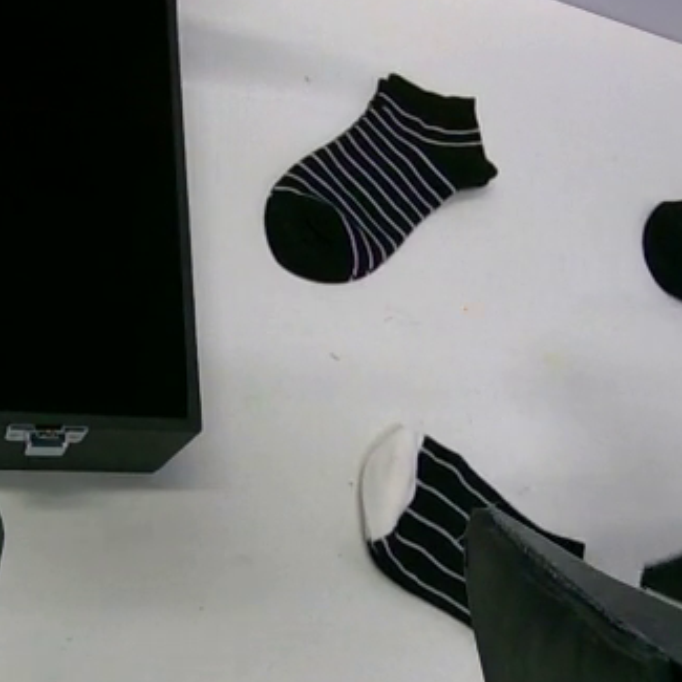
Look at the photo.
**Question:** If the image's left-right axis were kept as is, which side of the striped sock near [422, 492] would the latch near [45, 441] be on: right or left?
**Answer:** left

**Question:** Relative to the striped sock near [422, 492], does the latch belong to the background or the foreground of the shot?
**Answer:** the foreground

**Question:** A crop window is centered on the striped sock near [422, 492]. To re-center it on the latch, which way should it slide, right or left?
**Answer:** left

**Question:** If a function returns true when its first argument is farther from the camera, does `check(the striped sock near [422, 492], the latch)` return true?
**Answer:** yes

